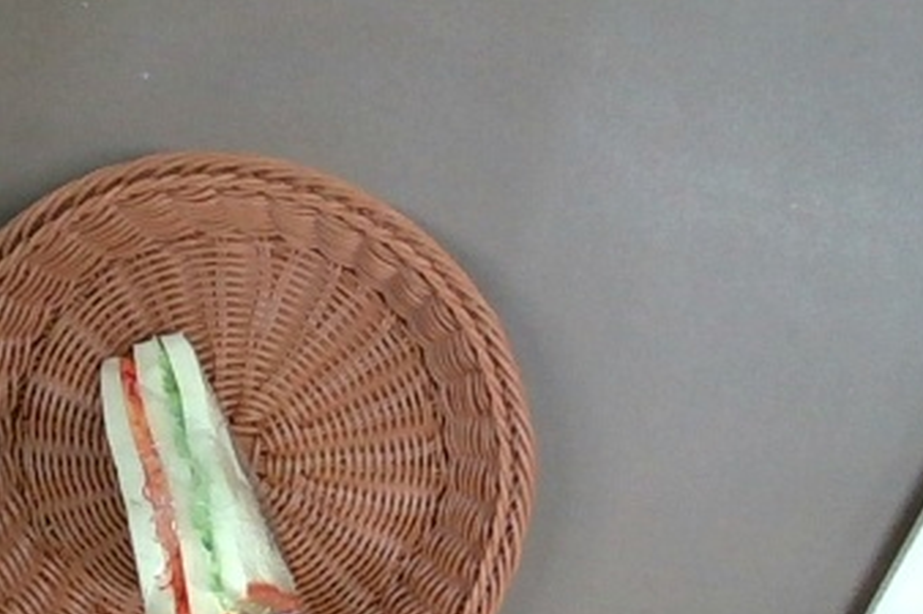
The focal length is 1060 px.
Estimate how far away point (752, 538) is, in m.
0.547
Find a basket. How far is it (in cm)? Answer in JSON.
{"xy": [361, 367], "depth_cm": 51.9}
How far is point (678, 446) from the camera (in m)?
0.537
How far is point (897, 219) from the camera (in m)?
0.503
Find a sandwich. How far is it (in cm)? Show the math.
Location: (214, 577)
Edges: (128, 515), (241, 467)
Size in pixels = √((241 − 128)² + (515 − 467)²) = 123 px
Actual size ≈ 5.4 cm
Depth = focal length × actual size ÷ size in pixels = 1060 × 5.4 ÷ 123 = 46.5 cm
